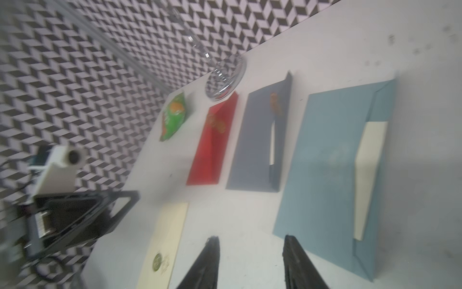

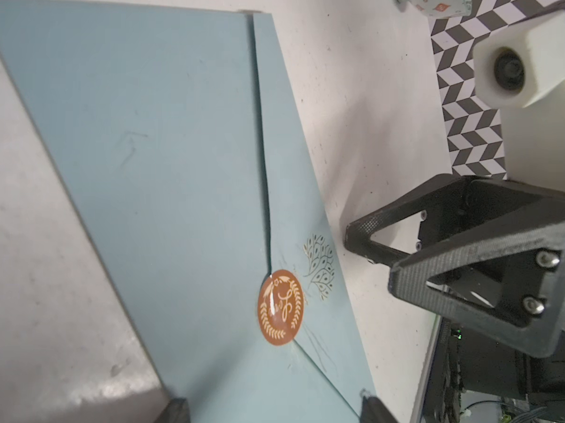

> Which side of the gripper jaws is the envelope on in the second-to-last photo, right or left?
right
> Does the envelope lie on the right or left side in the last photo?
left
